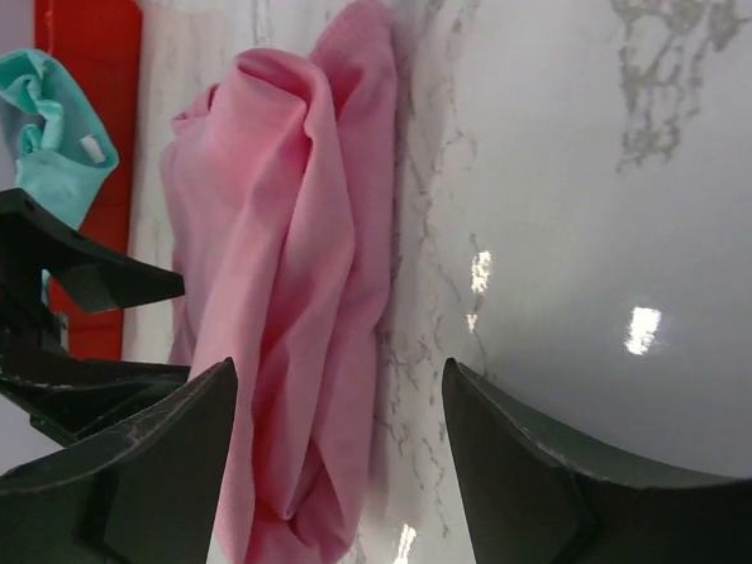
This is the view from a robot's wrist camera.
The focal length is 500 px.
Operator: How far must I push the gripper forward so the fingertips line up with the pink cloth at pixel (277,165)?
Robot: 2.6 inches
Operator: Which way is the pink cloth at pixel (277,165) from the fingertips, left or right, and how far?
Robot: left 0.8 inches
